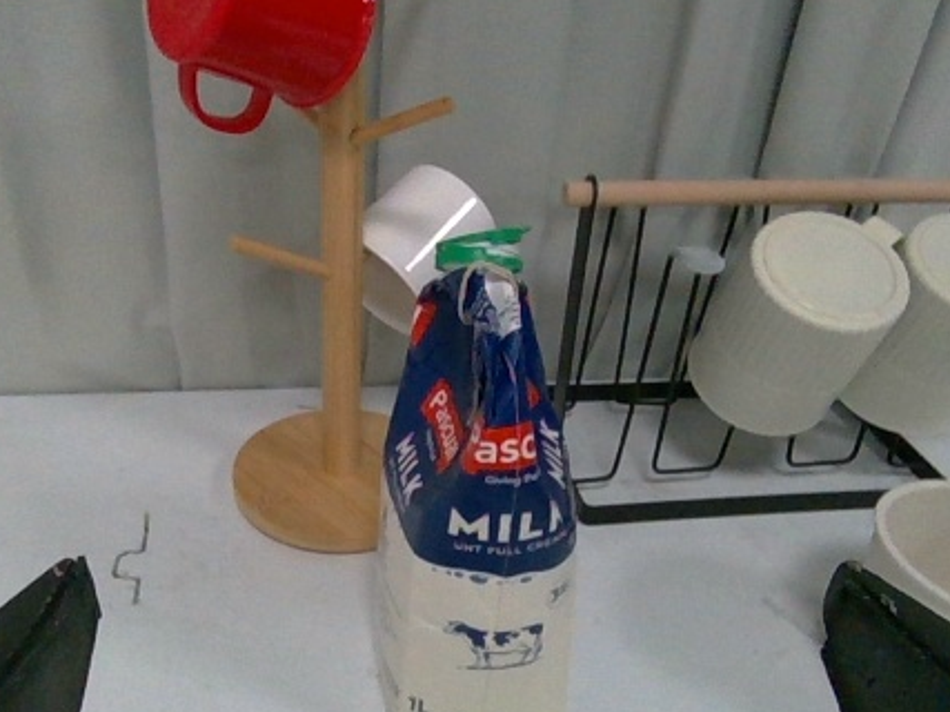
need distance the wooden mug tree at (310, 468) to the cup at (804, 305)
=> About 27.5 centimeters.
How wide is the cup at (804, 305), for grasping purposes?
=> Just about 7.5 centimeters.
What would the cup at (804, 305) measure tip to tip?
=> Probably 11.9 centimeters.
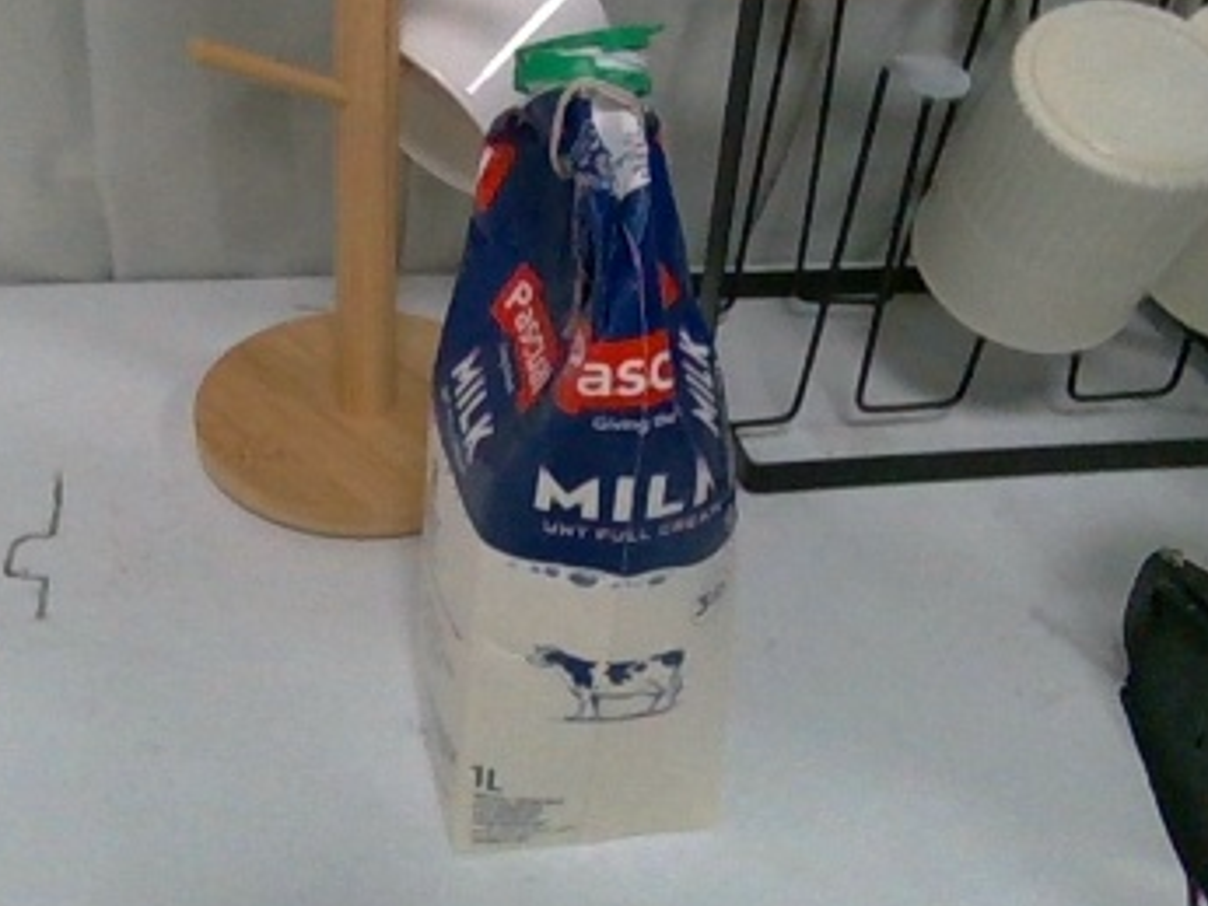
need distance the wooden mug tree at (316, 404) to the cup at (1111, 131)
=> About 28.0 centimeters.
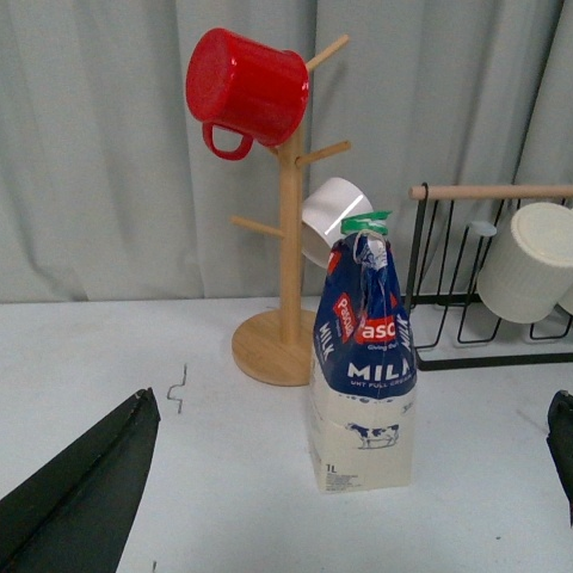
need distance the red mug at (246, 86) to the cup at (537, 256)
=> About 27.8 centimeters.
